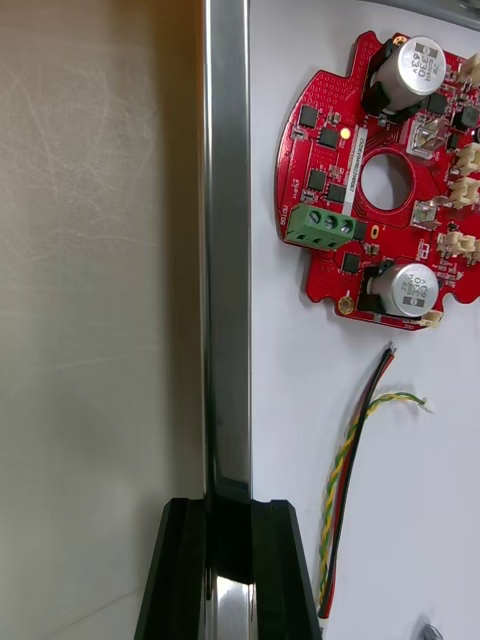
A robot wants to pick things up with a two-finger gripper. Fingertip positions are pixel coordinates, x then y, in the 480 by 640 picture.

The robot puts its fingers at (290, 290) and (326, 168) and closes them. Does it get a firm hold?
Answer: Yes

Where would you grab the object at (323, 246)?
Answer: [[301, 281], [327, 182]]

